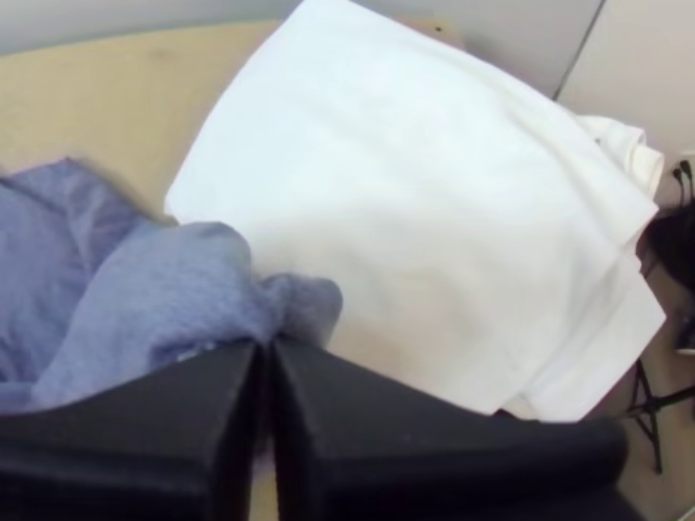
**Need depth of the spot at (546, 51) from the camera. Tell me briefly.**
Looks like 69.1 cm.

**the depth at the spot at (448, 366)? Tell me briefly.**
24.6 cm.

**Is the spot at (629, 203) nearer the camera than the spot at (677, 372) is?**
yes

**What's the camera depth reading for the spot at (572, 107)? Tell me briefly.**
Maybe 82.6 cm.

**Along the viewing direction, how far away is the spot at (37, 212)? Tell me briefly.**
About 36.3 cm from the camera.

